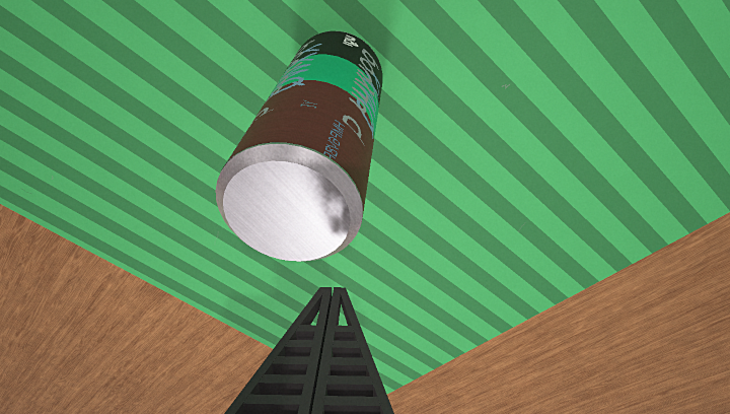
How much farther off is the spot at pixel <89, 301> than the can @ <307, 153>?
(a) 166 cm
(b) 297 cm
(a) 166 cm
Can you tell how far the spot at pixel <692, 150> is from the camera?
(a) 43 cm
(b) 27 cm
(b) 27 cm
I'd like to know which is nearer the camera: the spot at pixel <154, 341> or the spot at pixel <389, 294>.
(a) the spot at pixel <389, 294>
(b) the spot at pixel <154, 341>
(a) the spot at pixel <389, 294>
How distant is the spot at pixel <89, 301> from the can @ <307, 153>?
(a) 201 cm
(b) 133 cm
(a) 201 cm
